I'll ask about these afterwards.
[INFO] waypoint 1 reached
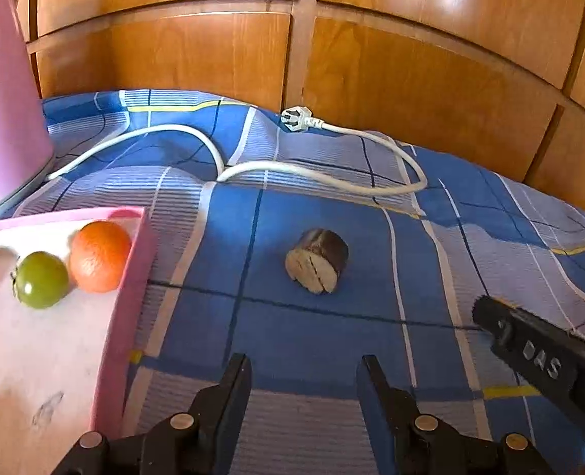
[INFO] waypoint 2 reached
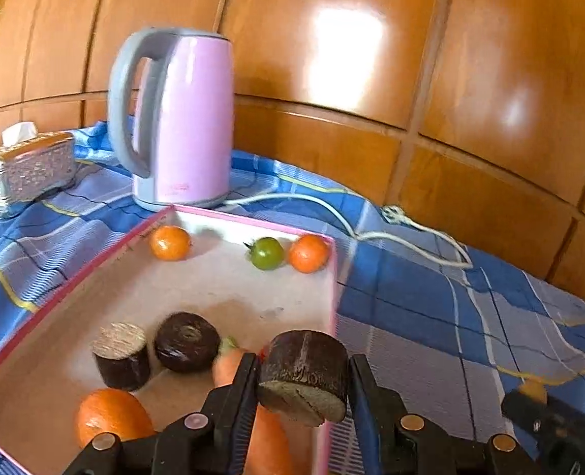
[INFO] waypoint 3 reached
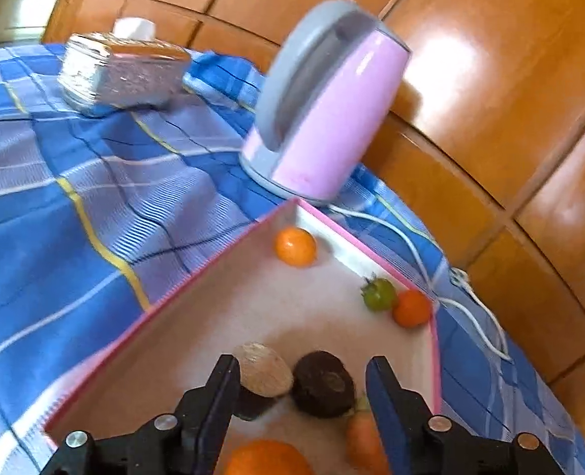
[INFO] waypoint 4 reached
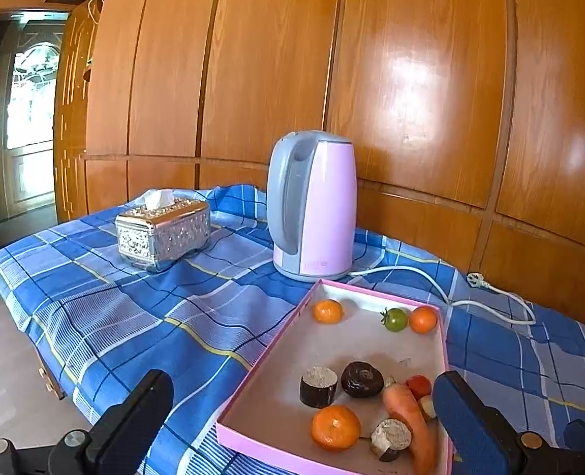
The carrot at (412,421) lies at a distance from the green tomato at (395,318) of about 7 inches.
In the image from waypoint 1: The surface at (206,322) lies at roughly 6 inches from the camera.
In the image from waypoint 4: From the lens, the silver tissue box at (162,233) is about 20 inches away.
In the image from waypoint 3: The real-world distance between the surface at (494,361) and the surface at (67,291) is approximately 20 inches.
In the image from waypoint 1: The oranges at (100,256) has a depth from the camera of 5 inches.
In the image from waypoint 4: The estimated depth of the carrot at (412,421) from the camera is 9 inches.
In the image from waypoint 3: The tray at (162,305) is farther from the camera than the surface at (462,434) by 3 inches.
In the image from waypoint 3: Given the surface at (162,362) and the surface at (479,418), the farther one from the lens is the surface at (479,418).
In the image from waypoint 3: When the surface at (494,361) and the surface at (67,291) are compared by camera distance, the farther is the surface at (494,361).
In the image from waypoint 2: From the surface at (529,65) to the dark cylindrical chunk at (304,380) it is 24 inches.
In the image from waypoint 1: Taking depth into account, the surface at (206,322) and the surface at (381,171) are 8 inches apart.
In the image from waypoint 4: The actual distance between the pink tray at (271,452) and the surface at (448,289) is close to 19 inches.
